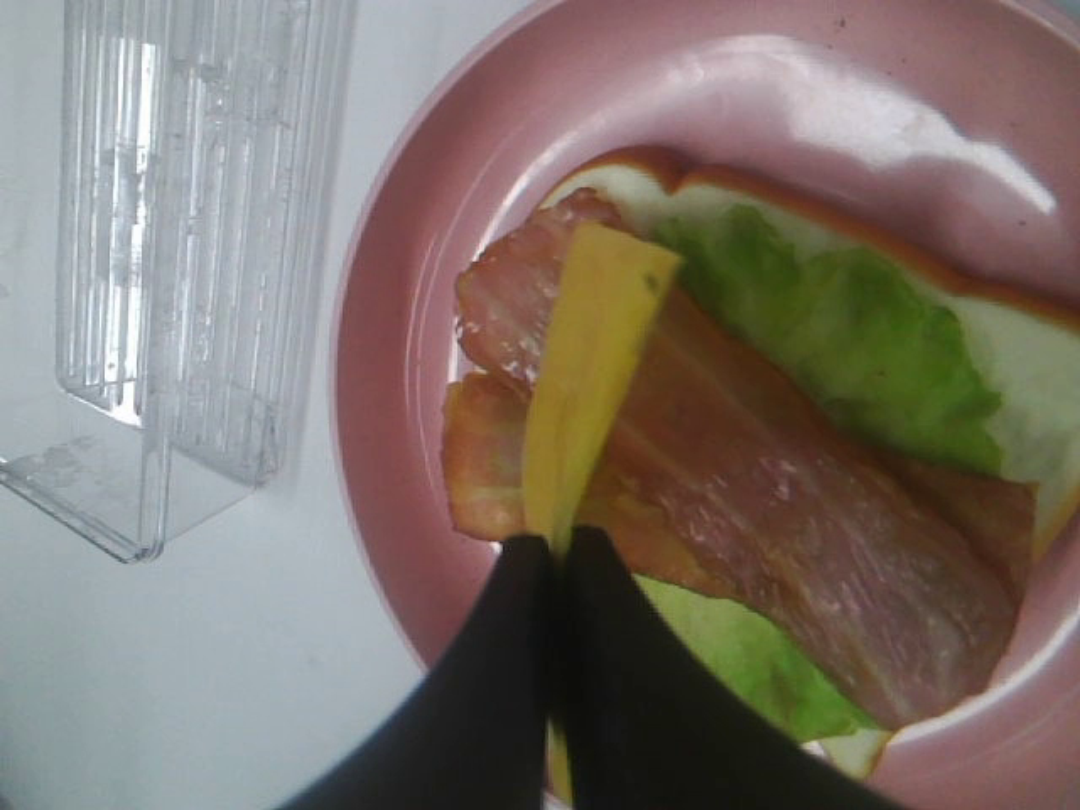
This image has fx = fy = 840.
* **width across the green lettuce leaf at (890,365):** 1.1 in.
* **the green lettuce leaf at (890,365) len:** 2.8 in.
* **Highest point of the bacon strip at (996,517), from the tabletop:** 1.3 in.
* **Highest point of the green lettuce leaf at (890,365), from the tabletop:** 1.1 in.
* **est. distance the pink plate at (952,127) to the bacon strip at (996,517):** 3.0 in.
